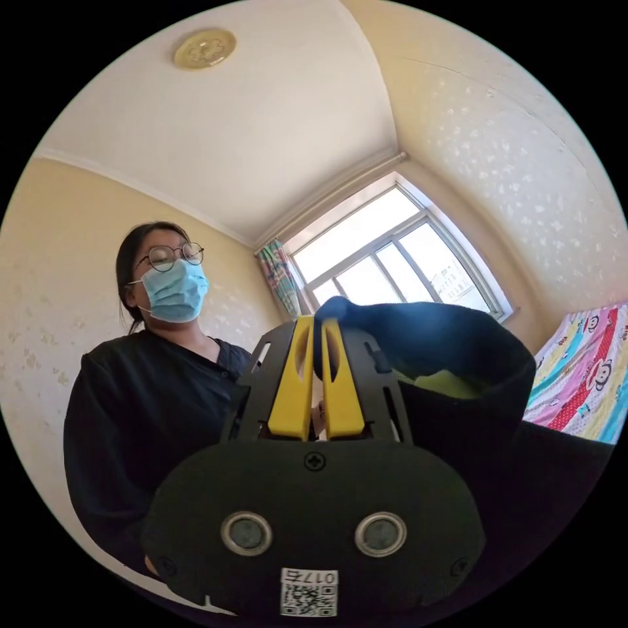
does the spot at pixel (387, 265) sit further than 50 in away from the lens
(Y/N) Y
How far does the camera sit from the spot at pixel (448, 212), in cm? 149.8
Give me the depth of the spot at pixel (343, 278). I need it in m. 2.278
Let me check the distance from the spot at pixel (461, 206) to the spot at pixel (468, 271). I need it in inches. 29.9
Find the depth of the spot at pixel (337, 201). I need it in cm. 203.2
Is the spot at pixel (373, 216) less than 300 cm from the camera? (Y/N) Y
